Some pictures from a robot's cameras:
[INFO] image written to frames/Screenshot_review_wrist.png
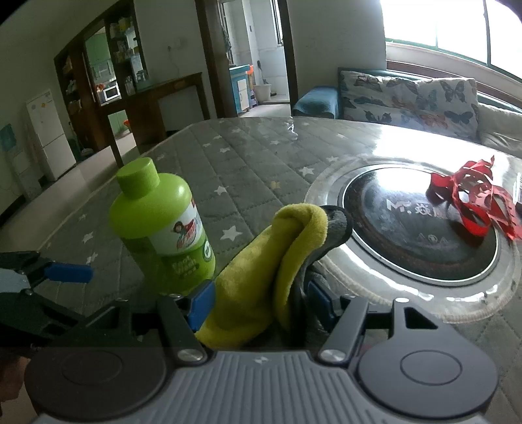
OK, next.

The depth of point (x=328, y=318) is 9.4 cm.
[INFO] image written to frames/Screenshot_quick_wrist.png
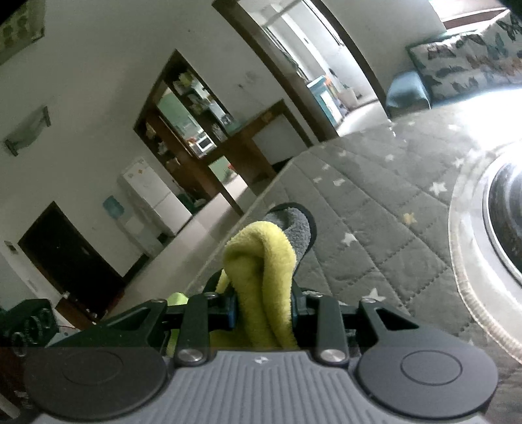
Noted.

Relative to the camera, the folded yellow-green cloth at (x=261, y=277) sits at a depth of 10.0 cm.
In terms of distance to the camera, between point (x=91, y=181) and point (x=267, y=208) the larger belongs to point (x=91, y=181).
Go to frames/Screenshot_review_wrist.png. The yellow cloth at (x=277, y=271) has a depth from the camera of 15.4 cm.
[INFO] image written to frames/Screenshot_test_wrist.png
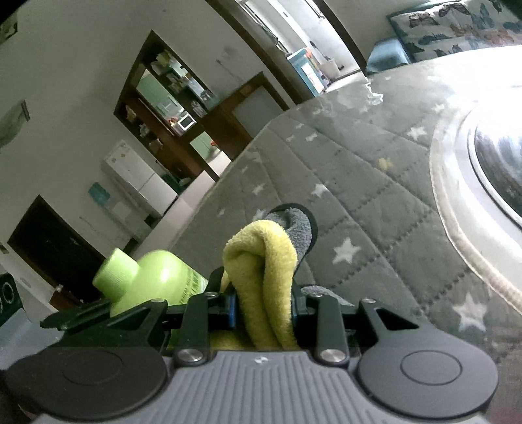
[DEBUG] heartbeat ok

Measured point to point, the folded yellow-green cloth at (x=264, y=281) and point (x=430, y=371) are 7.0 cm apart.
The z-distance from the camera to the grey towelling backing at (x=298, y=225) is 12.9 cm.
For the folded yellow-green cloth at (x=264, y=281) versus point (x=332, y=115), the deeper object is point (x=332, y=115).
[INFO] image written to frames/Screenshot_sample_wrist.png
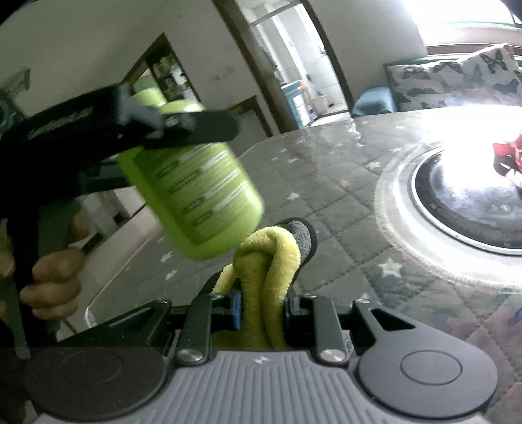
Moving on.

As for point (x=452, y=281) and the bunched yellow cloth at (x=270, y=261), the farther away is point (x=452, y=281).
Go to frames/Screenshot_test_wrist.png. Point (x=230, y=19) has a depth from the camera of 157.1 cm.
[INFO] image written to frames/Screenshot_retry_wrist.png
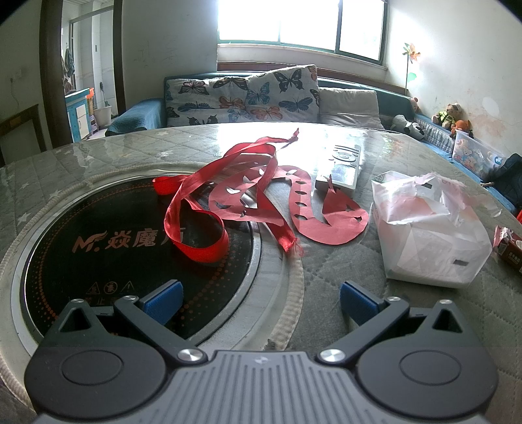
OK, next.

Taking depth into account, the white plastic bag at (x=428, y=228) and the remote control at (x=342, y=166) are 15.8 cm apart.
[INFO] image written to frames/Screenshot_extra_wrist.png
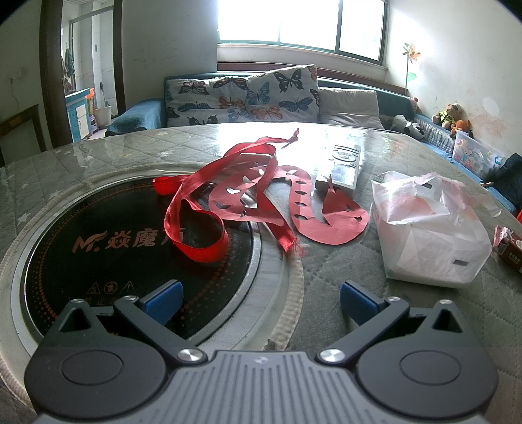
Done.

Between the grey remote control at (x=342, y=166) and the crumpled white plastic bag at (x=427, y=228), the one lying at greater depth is the grey remote control.
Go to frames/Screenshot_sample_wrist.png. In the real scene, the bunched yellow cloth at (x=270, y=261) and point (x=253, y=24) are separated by 419.2 cm, point to point.
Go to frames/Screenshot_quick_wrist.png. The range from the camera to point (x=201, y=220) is 367.6 cm.
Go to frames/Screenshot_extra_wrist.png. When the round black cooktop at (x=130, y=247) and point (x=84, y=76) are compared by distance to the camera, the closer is the round black cooktop at (x=130, y=247).
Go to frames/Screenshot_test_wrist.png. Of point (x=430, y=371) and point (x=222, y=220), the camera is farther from point (x=222, y=220).
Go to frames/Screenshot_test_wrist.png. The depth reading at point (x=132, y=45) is 216.2 cm.
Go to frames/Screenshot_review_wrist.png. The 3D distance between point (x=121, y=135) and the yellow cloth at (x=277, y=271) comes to 412.2 cm.
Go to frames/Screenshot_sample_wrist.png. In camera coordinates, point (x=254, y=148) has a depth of 66.6 cm.
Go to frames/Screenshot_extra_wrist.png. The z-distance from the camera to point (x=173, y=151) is 33.2 cm.
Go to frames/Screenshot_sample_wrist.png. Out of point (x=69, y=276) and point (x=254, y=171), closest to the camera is point (x=69, y=276).
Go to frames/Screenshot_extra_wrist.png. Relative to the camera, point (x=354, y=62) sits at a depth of 209.6 cm.
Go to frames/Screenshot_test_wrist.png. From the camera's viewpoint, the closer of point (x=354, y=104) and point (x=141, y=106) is point (x=354, y=104).
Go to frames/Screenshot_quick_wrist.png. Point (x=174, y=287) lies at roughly 238.5 cm from the camera.
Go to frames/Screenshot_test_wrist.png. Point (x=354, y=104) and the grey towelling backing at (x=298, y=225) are 32.9 cm apart.
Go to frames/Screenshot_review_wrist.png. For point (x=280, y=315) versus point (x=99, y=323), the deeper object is point (x=280, y=315).
